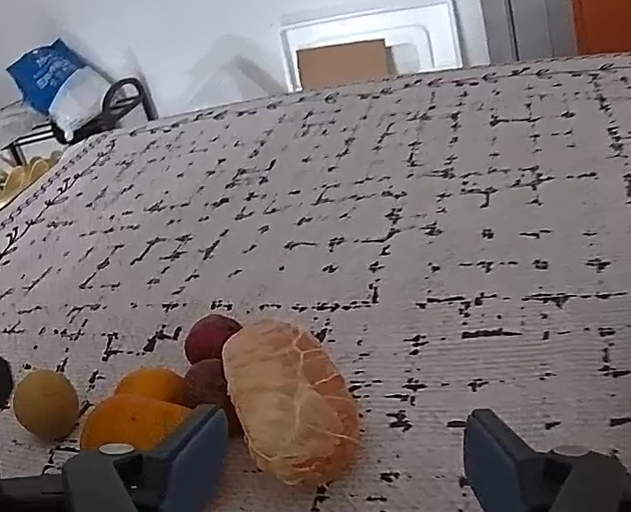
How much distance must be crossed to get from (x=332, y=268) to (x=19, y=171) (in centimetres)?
202.4

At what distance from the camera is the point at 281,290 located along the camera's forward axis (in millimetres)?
278

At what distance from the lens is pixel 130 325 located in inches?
11.16

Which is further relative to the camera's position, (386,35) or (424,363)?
(386,35)

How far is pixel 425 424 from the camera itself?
20.2 cm

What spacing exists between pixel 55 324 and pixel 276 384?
0.173 meters

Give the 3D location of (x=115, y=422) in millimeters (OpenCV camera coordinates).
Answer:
(-60, 49, 188)

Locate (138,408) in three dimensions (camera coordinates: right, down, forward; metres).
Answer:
(-0.053, 0.046, 0.191)

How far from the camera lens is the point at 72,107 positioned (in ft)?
5.918

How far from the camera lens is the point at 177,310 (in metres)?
0.285

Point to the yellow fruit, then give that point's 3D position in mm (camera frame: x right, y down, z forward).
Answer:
(46, 404), at (-103, 56, 233)

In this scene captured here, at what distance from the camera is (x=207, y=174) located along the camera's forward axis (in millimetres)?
420

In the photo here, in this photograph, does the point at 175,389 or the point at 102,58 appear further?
the point at 102,58

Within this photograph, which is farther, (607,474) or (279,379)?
(279,379)

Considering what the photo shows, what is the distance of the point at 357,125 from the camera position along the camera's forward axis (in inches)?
16.89

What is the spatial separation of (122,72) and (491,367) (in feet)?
6.378

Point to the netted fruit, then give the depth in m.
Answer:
(294, 404), 0.169 m

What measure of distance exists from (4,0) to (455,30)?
1.421 m

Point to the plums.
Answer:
(212, 337)

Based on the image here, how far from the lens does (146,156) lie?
486 mm
